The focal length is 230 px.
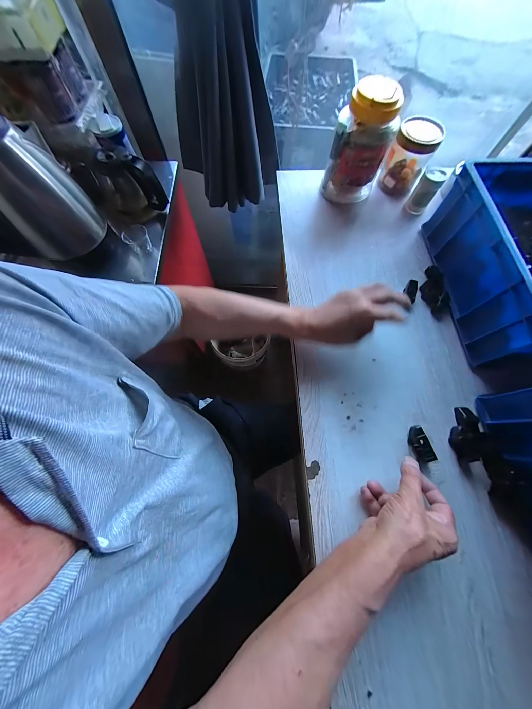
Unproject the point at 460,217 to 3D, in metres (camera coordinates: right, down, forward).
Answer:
(0.344, -0.243, 0.398)

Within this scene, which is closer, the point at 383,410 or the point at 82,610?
the point at 82,610

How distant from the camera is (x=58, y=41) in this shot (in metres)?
0.407

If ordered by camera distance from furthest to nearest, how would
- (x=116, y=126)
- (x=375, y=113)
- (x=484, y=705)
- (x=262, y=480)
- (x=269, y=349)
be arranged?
(x=269, y=349), (x=262, y=480), (x=116, y=126), (x=375, y=113), (x=484, y=705)

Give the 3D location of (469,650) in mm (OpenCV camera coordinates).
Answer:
(246, 357, 272)

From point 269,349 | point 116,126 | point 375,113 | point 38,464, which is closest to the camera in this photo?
point 38,464

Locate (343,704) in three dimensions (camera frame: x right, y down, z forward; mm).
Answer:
(87, 392, 252)

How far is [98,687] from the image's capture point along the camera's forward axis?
156mm

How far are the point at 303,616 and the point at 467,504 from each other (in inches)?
10.98

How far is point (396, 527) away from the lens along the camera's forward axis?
24.2cm

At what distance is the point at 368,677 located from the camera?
261 mm

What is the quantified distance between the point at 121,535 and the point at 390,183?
74.9 cm

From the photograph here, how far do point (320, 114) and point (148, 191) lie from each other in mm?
901

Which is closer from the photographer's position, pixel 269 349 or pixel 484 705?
pixel 484 705

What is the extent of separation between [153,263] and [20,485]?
537 mm

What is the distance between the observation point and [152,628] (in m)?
0.202

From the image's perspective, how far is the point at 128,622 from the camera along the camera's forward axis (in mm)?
186

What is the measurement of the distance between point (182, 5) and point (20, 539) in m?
0.670

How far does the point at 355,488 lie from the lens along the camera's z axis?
32.6 centimetres

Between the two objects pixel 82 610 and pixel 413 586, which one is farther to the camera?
pixel 413 586

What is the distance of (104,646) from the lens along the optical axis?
167 millimetres

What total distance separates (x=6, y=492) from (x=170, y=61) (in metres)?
0.974

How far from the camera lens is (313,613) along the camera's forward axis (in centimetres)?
21.5
